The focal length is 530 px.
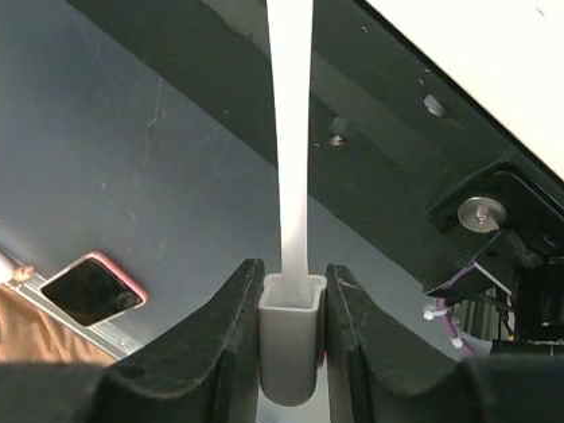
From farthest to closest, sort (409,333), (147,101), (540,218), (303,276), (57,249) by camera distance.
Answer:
(57,249), (147,101), (540,218), (303,276), (409,333)

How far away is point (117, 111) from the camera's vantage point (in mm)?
408

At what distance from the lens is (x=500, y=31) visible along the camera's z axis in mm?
270

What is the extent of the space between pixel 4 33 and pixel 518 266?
0.41m

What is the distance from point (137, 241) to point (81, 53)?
0.19 metres

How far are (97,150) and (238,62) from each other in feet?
0.56

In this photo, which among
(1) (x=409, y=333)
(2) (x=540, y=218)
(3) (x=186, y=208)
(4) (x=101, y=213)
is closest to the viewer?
(1) (x=409, y=333)

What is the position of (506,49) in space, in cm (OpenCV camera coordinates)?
(11.9, -8.6, 27.4)

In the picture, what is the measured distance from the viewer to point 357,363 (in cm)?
7.8

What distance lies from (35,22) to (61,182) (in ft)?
0.53

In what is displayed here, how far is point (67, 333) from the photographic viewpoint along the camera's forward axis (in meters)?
0.86

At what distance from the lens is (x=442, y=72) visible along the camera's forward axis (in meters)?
0.30

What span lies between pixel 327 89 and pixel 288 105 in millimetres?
227

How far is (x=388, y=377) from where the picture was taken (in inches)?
2.58

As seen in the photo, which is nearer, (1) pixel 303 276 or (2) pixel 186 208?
(1) pixel 303 276

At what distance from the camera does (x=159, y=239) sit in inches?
19.62

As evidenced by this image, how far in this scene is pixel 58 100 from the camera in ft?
1.39

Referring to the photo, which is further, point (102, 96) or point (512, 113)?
point (102, 96)

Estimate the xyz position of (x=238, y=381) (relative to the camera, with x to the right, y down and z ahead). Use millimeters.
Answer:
(-7, 27, 86)

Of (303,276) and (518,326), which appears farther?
(518,326)

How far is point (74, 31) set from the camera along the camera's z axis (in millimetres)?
371

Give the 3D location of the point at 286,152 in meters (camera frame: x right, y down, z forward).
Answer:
(0.001, -0.013, 0.115)

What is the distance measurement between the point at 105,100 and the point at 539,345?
1.120 feet
